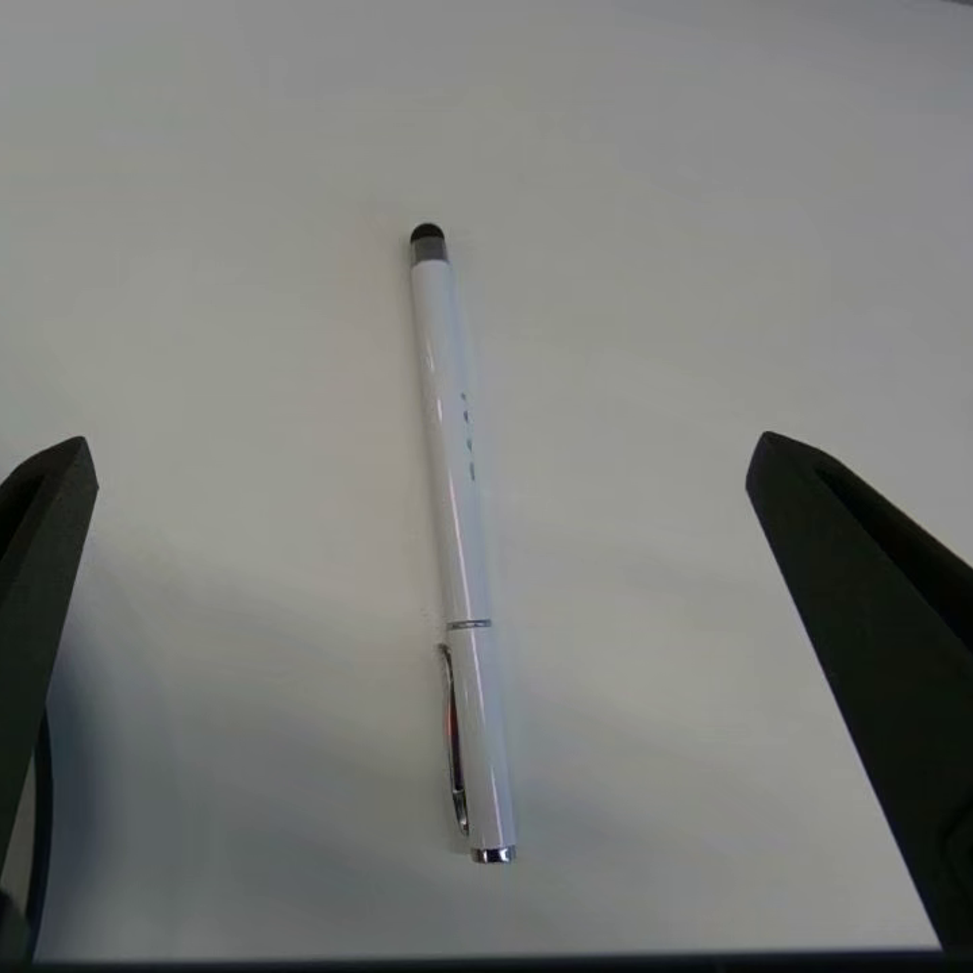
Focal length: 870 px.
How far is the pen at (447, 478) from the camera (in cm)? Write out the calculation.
True size ≈ 14.7 cm
Endpoints: (422, 225), (487, 861)
Size in the image = √((487 - 422)² + (861 - 225)²) = 639 px
Distance from the camera = focal length × true size / size in the image = 870 × 14.7 / 639 = 20.0 cm
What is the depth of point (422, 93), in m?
0.228
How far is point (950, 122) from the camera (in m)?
0.224
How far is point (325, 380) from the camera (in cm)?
21.1
